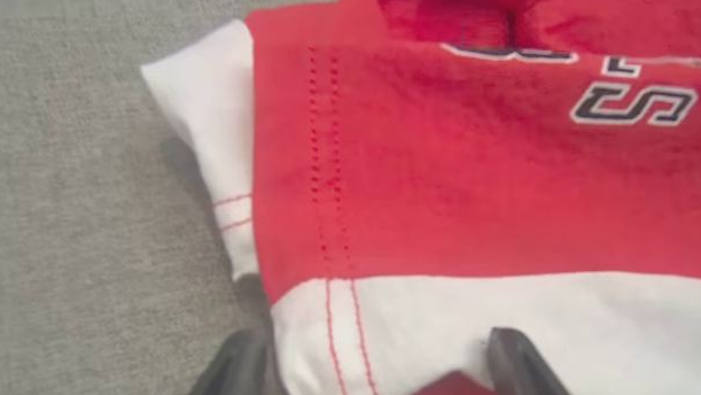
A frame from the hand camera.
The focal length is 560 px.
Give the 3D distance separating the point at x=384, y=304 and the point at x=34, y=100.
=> Approximately 10.4 cm.
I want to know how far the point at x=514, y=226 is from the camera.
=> Close to 12.0 cm.
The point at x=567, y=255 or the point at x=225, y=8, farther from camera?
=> My answer is the point at x=225, y=8.
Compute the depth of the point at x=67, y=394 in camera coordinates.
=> The camera is 10.4 cm from the point at x=67, y=394.
